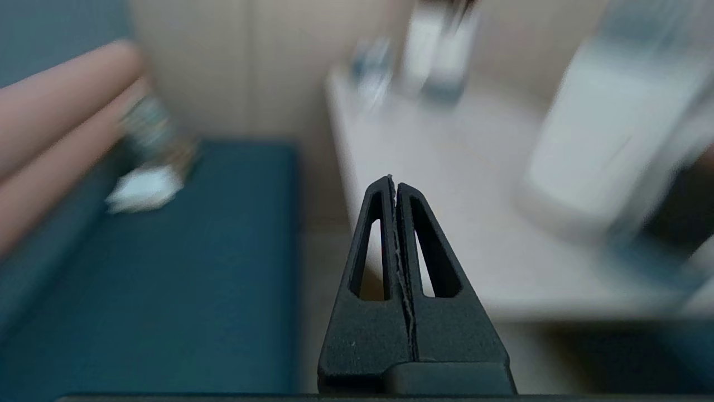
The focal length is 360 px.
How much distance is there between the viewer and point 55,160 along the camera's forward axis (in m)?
0.728

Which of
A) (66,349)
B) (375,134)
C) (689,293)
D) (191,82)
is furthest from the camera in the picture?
(191,82)

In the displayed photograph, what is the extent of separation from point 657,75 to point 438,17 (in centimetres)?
78.1

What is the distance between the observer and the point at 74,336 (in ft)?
2.070

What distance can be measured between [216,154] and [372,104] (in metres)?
0.660

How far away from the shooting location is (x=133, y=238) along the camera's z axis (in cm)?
86.8

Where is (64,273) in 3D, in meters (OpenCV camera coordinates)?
(-0.614, 0.140, 0.750)

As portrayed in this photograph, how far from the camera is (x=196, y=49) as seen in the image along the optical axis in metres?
1.281

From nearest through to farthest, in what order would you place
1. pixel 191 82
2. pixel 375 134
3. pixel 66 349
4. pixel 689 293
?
1. pixel 689 293
2. pixel 66 349
3. pixel 375 134
4. pixel 191 82

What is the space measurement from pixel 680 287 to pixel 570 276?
121 mm

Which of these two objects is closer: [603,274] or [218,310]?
[603,274]

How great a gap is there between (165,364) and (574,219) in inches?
27.64

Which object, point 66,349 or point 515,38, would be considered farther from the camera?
point 515,38

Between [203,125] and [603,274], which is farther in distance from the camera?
[203,125]

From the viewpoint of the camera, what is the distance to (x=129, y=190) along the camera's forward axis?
0.964 meters

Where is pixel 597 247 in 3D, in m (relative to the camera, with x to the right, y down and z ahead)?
(0.356, 0.062, 0.543)

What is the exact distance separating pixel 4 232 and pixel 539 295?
827mm

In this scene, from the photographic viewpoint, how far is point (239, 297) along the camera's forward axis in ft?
2.452

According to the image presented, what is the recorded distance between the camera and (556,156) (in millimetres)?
559

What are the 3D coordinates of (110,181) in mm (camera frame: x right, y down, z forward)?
(-681, -69, 989)

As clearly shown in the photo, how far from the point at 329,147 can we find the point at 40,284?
3.576ft

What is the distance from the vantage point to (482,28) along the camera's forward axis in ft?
4.518

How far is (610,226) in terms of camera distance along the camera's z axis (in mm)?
534
